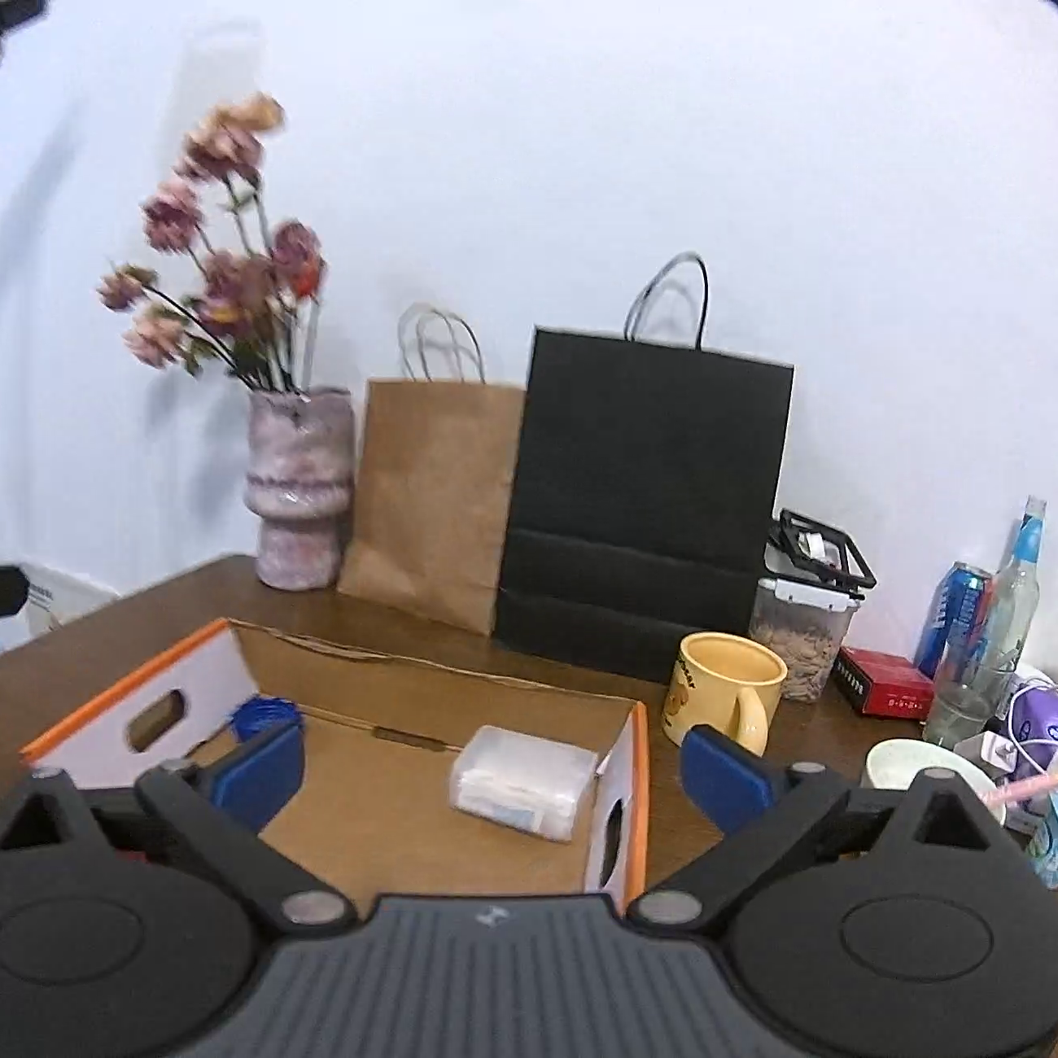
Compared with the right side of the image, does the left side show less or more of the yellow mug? Less
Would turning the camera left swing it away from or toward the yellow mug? Away from
